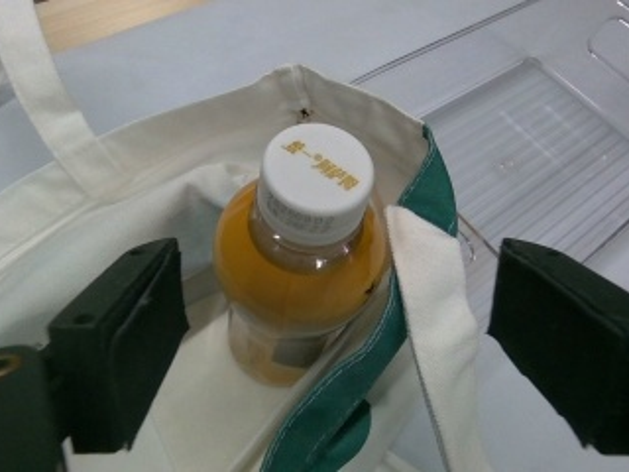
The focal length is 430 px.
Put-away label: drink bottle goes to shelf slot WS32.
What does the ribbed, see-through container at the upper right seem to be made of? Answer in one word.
Plastic
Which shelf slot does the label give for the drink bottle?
Slot WS32
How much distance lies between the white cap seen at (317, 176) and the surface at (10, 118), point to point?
Around 0.301 m.
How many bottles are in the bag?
Just one
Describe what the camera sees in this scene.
A bottle of amber-coloured liquid stands upright inside an open canvas bag with a green trim. Dark gripper jaws show at the left and right edges of the view. Behind the bag is a clear, ribbed container on a pale grey surface.
